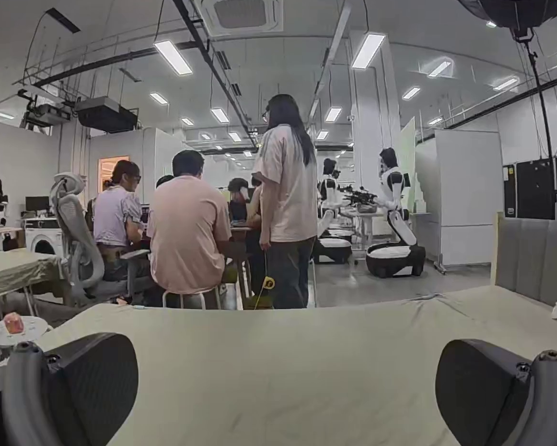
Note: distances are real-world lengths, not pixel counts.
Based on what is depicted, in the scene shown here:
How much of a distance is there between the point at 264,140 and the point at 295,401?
1181 mm

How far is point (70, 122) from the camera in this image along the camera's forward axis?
5.35 m

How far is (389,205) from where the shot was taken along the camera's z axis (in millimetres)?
2906

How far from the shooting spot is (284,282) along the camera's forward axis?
1477 mm

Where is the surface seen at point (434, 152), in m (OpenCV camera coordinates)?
(1.977, -0.880, 3.015)

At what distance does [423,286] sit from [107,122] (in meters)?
7.24

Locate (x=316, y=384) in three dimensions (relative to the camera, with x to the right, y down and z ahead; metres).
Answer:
(0.091, 0.406, 0.605)

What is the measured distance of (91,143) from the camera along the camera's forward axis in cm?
597.1

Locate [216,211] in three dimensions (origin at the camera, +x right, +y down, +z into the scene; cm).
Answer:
(-34.7, -6.0, 150.1)

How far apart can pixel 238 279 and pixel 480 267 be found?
3.08 m

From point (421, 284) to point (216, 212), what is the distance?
2.27 meters

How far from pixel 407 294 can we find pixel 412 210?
1359mm

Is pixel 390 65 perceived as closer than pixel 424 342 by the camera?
No

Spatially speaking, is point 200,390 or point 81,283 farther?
point 81,283

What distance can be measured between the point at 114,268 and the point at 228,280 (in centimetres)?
85.1

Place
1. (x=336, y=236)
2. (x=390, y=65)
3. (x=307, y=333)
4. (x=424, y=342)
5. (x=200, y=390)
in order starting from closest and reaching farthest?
(x=200, y=390)
(x=424, y=342)
(x=307, y=333)
(x=336, y=236)
(x=390, y=65)

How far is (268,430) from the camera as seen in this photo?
45.3cm

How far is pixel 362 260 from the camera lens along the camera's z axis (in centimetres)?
382.7

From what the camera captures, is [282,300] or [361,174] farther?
[361,174]

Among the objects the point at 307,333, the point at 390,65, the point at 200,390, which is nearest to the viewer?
the point at 200,390

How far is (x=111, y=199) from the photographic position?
161.7 centimetres

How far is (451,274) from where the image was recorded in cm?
281.6

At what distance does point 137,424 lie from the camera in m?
0.43
